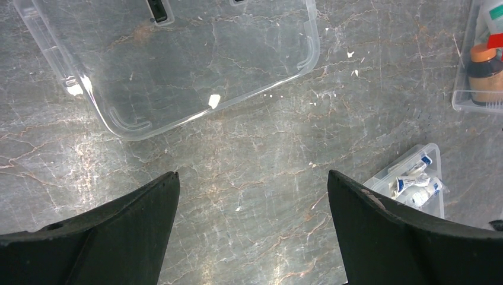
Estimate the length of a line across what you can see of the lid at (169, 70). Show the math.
Real size ≈ 24.0 cm
Opposite edges: (52, 70), (311, 70)
Apparent size = 311 − 52 = 259 px
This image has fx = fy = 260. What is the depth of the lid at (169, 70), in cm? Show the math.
Distance from the camera = focal length × real size ÷ apparent size = 260 × 24.0 ÷ 259 = 24.1 cm
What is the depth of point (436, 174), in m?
0.41
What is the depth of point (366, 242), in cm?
9.6
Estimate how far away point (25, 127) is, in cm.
19.3
